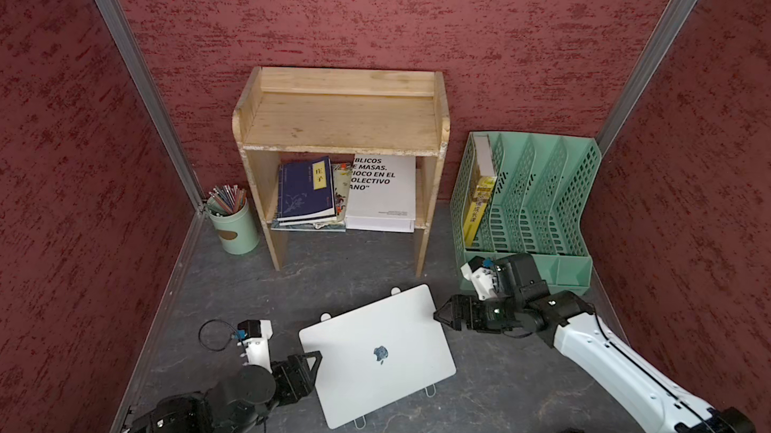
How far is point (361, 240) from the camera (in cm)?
113.9
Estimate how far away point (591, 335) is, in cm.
53.1
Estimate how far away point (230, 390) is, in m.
0.48
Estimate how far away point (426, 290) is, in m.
0.88
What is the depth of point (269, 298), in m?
1.01
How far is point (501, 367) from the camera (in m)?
0.90
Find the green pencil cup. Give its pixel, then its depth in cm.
(242, 238), 106.7 cm
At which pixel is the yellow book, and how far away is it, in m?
(472, 231), 1.065 m
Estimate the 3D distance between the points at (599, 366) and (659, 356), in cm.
53.7
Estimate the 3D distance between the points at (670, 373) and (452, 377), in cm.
48.0
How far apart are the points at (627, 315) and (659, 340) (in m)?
0.12
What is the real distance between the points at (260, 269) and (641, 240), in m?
0.98
